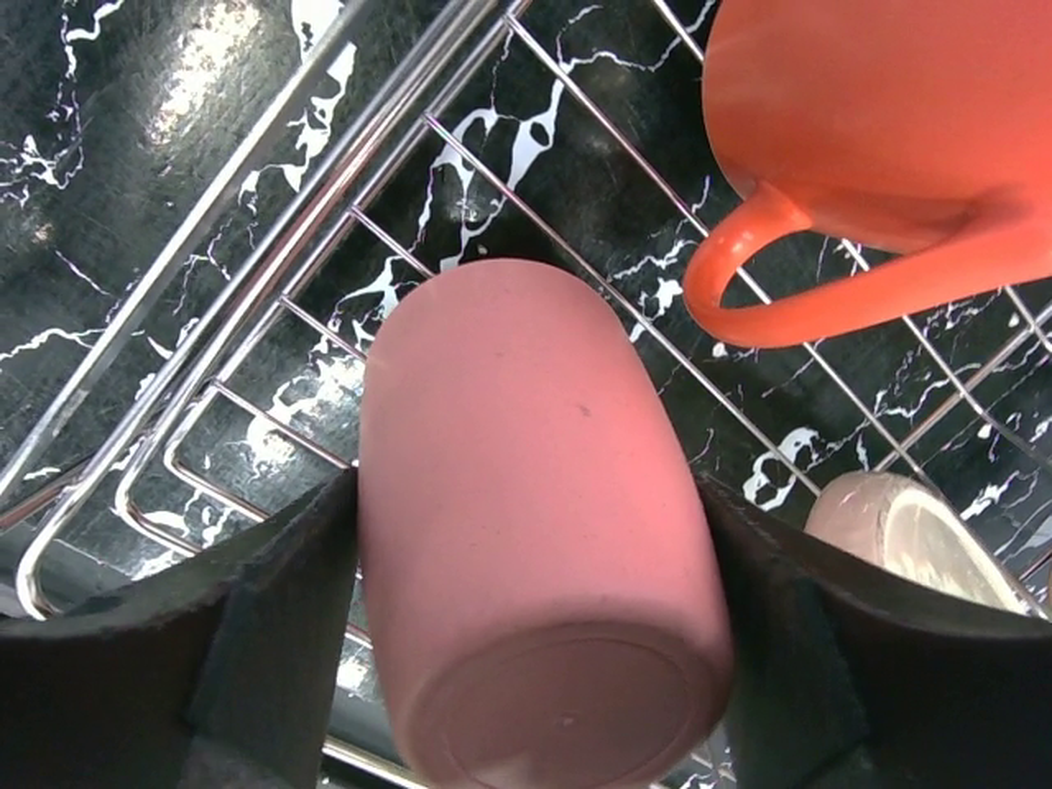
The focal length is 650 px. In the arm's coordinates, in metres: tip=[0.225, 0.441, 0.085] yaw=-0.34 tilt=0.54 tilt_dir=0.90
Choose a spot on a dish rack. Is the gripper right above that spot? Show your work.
Dish rack: at (472, 33)
Where the gripper would land: (524, 485)
Offset right in the picture ≈ -0.001 m
Offset up in the picture ≈ 0.104 m
Picture right, in the arm's axes = (cos(yaw), sin(yaw)) = (cos(-0.34), sin(-0.34)) = (0.943, -0.333)
Picture up, in the arm's axes = (-sin(yaw), cos(yaw)) = (0.333, 0.943)
Move = offset right * picture right + offset up * picture up = -0.001 * (0.943, -0.333) + 0.104 * (0.333, 0.943) = (0.034, 0.098) m
New position = tip + move = (0.225, 0.441) + (0.034, 0.098) = (0.259, 0.539) m
Length of the move = sqrt(0.034^2 + 0.098^2) = 0.104 m
Lined up (within 0.02 m)? 0.104 >= 0.02, so no
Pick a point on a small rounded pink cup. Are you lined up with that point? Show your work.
Small rounded pink cup: at (546, 607)
Where the gripper would land: (524, 485)
Offset right in the picture ≈ -0.008 m (measured parallel to the ground, though from here the point appears right of the landing spot)
Offset up in the picture ≈ 0.013 m (measured parallel to the ground, though from here the point appears below the landing spot)
Picture right, in the arm's axes = (cos(yaw), sin(yaw)) = (cos(-0.34), sin(-0.34)) = (0.943, -0.333)
Picture up, in the arm's axes = (-sin(yaw), cos(yaw)) = (0.333, 0.943)
Move = offset right * picture right + offset up * picture up = -0.008 * (0.943, -0.333) + 0.013 * (0.333, 0.943) = (-0.003, 0.015) m
New position = tip + move = (0.225, 0.441) + (-0.003, 0.015) = (0.222, 0.456) m
Length of the move = sqrt((-0.003)^2 + 0.015^2) = 0.015 m
Lined up (within 0.02 m)? 0.015 < 0.02, so yes
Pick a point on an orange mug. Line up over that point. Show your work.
Orange mug: at (885, 124)
Where the gripper would land: (524, 485)
Offset right in the picture ≈ 0.062 m
Offset up in the picture ≈ 0.076 m
Picture right, in the arm's axes = (cos(yaw), sin(yaw)) = (cos(-0.34), sin(-0.34)) = (0.943, -0.333)
Picture up, in the arm's axes = (-sin(yaw), cos(yaw)) = (0.333, 0.943)
Move = offset right * picture right + offset up * picture up = 0.062 * (0.943, -0.333) + 0.076 * (0.333, 0.943) = (0.084, 0.051) m
New position = tip + move = (0.225, 0.441) + (0.084, 0.051) = (0.309, 0.492) m
Length of the move = sqrt(0.084^2 + 0.051^2) = 0.098 m
Lined up already (within 0.02 m)? 0.098 >= 0.02, so no
